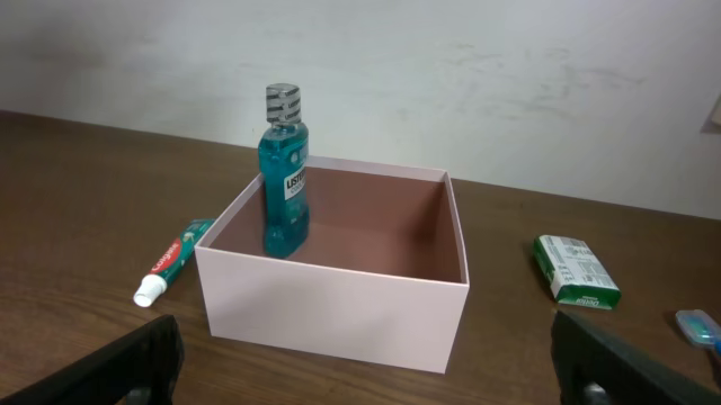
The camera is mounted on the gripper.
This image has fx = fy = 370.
- Mirror this picture across its vertical midline: is the toothpaste tube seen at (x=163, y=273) now right or left of centre?
- Right
- Would a small rightward shift of the gripper, as seen by the wrist camera, take it toward or away from the toothpaste tube?
- Away from
- If each object's y is its pixel distance from the top edge of the image, which is nearer zero, the toothpaste tube or the teal mouthwash bottle seen at (x=284, y=142)?
- The teal mouthwash bottle
- In the camera image, if the gripper moves a little to the right, is it moving toward or away from the teal mouthwash bottle seen at (x=284, y=142)?
- Away from
- On which side of the teal mouthwash bottle seen at (x=284, y=142), left or right as the camera sees it, should a brace go so it doesn't tip when the gripper pushes it sideways?
- Left
